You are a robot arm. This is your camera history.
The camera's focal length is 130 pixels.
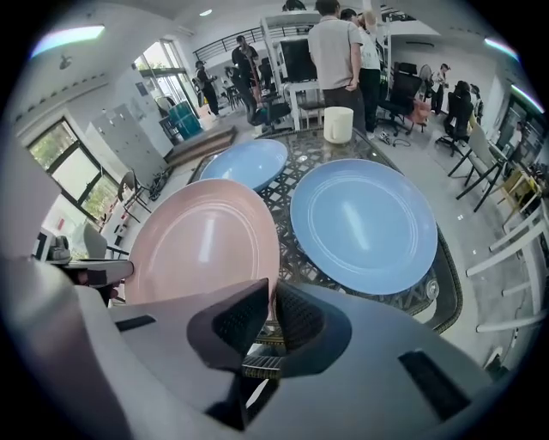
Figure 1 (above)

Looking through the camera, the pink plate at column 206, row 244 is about 0.158 m away.
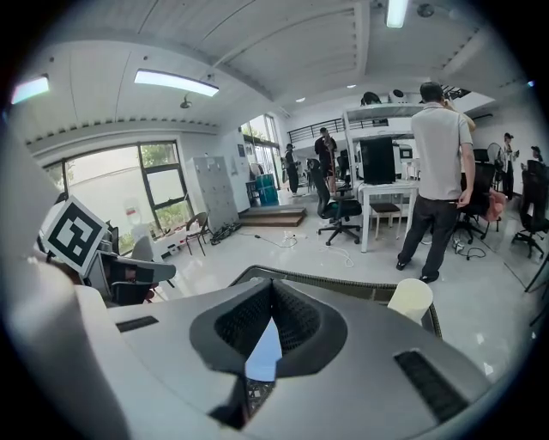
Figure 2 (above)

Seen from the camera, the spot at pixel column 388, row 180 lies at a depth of 1.042 m.
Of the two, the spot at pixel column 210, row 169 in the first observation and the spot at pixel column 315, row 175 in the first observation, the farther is the spot at pixel column 210, row 169 in the first observation.
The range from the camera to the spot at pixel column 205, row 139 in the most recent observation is 2.899 m.
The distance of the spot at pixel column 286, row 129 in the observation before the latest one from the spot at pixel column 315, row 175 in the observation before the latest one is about 2.024 m.
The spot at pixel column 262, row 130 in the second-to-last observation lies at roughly 2.064 m from the camera.
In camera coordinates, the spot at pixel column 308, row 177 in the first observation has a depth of 0.232 m.
